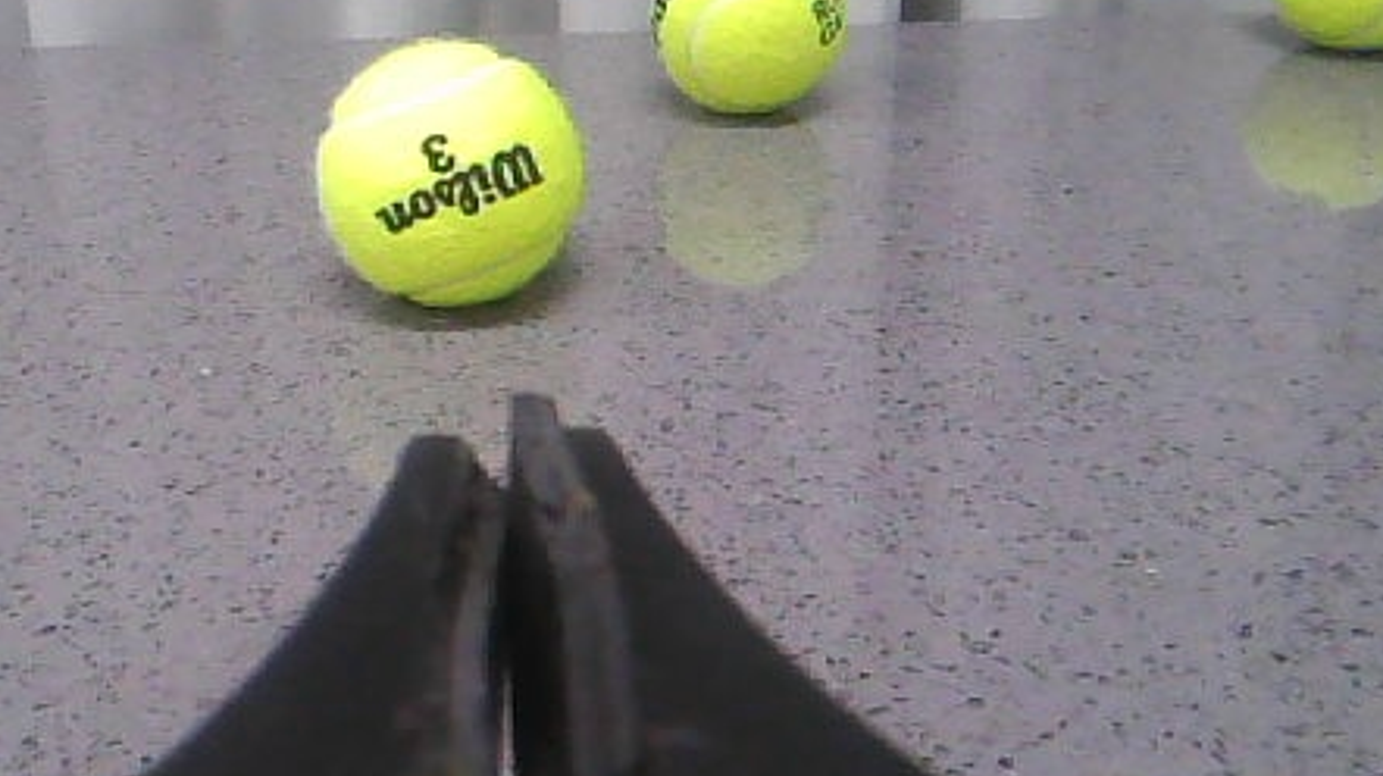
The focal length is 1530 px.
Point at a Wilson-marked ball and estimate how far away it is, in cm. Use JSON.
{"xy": [455, 170], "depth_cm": 36.5}
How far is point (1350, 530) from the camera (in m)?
0.291
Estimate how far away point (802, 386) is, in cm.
35.1
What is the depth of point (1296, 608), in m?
0.269
